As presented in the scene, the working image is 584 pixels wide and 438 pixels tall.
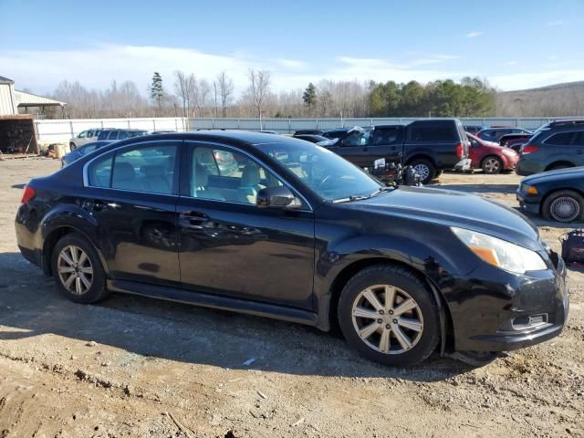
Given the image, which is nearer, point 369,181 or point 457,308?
point 457,308

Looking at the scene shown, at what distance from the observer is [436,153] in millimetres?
14531

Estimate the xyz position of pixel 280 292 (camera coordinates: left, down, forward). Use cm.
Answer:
(9, 58, 380)

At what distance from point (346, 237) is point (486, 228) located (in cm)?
102

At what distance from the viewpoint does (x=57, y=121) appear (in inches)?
1575

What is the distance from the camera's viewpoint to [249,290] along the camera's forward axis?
3.93 metres

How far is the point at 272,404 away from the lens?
3117 millimetres

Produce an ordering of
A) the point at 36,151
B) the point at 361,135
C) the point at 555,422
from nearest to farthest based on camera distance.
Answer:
the point at 555,422
the point at 361,135
the point at 36,151

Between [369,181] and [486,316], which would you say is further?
[369,181]

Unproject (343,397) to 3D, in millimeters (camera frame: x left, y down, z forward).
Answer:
(-343, 1188, 3184)

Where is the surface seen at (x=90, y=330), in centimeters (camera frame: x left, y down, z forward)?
(181, 101, 430)

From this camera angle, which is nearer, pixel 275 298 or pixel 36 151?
pixel 275 298

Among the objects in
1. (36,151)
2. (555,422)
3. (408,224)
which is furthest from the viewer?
(36,151)

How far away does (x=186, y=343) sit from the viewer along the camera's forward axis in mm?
3996

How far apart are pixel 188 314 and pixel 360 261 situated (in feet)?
6.40

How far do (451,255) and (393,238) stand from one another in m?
0.40

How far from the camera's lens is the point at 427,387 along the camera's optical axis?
3293 millimetres

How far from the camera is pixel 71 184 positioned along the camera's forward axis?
488 cm

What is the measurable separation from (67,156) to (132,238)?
11873mm

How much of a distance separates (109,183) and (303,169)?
1.98 meters

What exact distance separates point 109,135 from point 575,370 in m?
25.6

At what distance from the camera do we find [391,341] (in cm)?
354

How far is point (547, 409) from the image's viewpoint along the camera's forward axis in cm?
300
